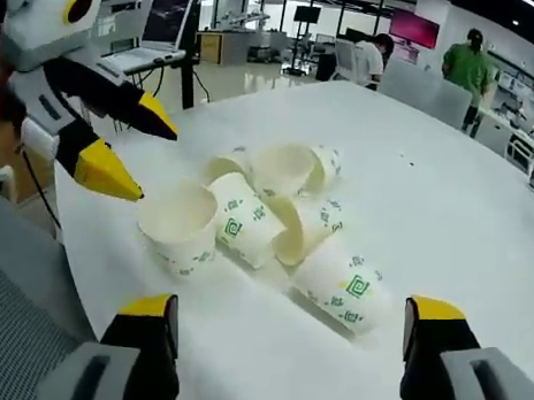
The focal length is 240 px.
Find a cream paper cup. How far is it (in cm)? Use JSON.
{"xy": [282, 168], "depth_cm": 27.0}
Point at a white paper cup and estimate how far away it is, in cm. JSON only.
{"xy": [333, 277], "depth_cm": 18.8}
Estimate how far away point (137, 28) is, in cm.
398.2
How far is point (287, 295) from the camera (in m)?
0.221
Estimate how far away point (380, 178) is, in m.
0.423
